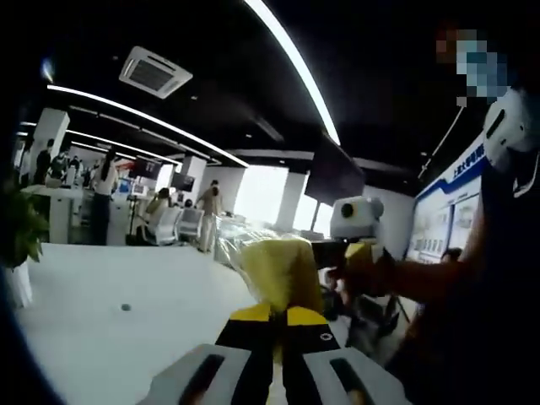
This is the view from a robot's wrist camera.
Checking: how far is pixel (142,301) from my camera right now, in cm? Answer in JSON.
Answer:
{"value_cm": 38.1}
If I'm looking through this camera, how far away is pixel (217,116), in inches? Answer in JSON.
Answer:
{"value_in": 105.4}
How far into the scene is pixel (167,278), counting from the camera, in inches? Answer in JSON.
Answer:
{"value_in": 22.4}
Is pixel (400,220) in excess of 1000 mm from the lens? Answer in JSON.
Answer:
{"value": true}
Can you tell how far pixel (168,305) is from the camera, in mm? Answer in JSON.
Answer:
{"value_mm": 432}
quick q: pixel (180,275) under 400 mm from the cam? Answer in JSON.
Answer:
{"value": false}
